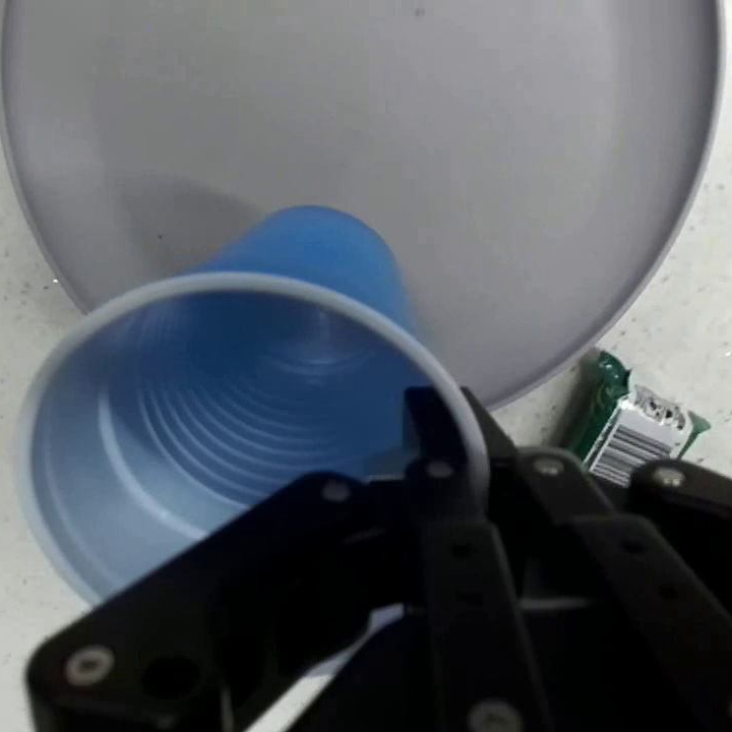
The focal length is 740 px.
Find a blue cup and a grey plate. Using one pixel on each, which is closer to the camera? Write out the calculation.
Blue cup: at (220, 384), depth ≈ 21.7 cm
Grey plate: at (491, 123), depth ≈ 28.4 cm
Comparison: 21.7 < 28.4
Closer to the camera: blue cup
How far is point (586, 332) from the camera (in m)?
0.30
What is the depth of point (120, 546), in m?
0.17
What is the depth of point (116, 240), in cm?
30.7
